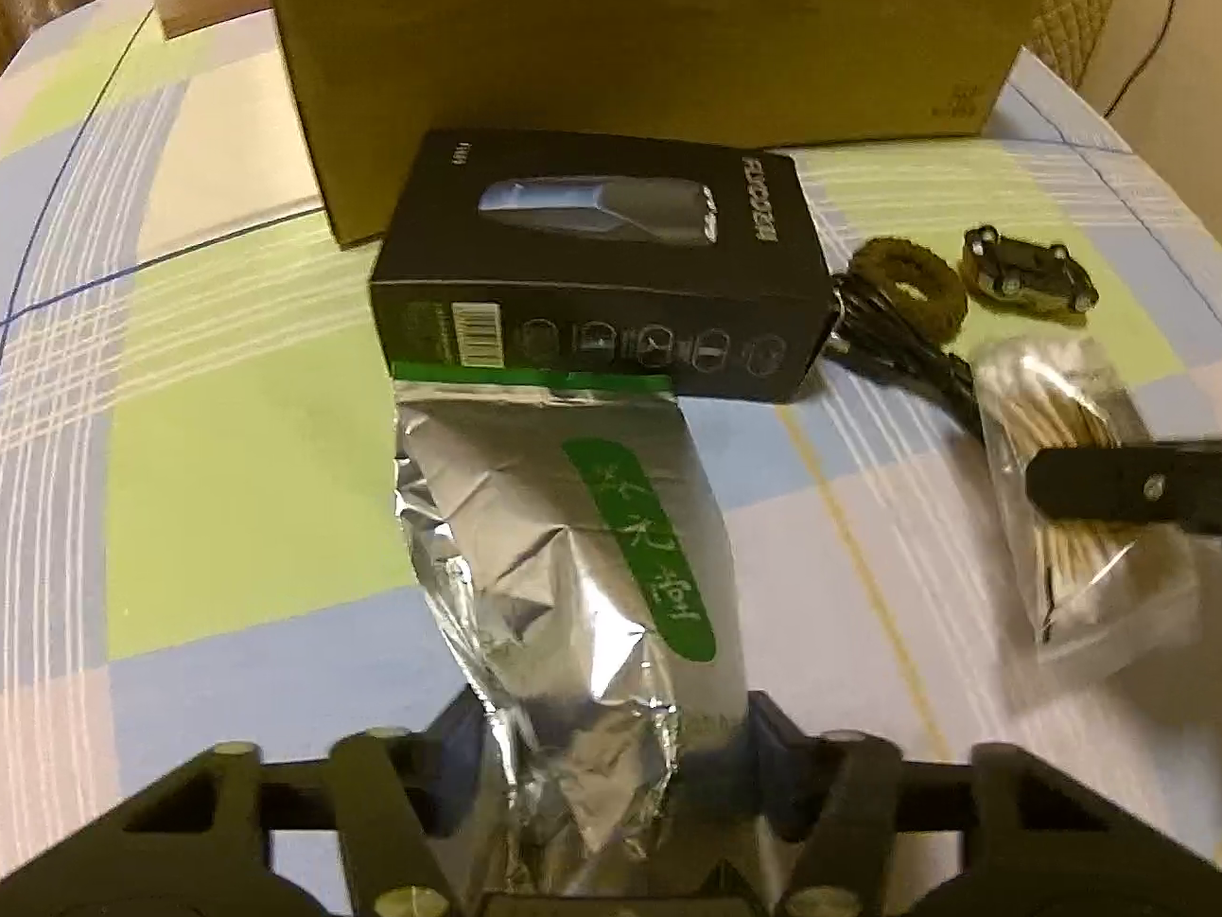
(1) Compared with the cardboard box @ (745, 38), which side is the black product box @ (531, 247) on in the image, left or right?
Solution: left
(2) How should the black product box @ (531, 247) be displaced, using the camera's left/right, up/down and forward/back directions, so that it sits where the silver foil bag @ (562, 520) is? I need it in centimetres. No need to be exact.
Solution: 1 centimeter right; 7 centimeters down; 4 centimeters back
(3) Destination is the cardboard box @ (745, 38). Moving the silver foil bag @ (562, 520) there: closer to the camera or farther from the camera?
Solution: farther
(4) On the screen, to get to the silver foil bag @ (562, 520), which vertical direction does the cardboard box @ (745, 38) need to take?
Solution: down
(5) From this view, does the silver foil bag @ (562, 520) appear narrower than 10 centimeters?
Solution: yes
